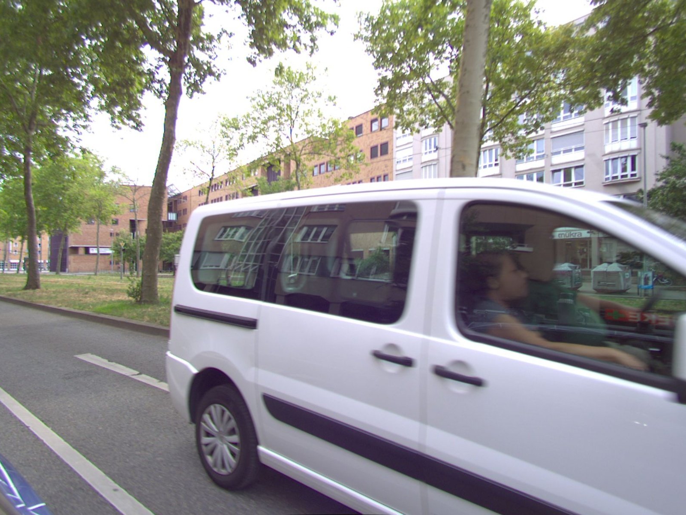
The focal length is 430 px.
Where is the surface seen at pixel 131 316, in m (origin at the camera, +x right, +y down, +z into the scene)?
(-5.30, 1.43, 10.72)

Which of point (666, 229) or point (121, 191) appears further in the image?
point (121, 191)

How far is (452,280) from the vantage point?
1.73 meters

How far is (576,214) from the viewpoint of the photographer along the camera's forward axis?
1512 millimetres

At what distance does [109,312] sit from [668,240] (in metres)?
12.6

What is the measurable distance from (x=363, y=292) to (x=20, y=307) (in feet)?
54.1

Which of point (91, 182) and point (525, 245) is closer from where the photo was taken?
point (525, 245)

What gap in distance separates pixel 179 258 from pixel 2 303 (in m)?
18.8

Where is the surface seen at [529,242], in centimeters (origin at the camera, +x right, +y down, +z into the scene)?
(138, -11, 317)

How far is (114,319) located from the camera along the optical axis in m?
10.5

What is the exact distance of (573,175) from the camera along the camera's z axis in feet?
5.25

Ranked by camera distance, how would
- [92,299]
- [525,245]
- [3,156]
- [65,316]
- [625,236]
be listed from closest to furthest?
1. [625,236]
2. [525,245]
3. [65,316]
4. [92,299]
5. [3,156]

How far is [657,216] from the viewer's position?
1.40 m

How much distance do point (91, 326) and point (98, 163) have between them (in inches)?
1771

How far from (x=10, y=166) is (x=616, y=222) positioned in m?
37.8

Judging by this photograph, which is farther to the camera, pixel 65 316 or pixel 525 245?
pixel 65 316

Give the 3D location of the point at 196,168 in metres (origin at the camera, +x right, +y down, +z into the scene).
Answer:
(-11.21, -6.57, 32.65)

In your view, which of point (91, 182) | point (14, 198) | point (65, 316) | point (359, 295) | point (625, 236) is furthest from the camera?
point (14, 198)

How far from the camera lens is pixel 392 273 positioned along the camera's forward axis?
216cm

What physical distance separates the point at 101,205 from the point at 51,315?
1584 inches

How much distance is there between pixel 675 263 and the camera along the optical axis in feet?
4.45

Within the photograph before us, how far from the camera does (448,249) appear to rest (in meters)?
1.86

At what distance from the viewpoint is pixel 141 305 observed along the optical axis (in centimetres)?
1261
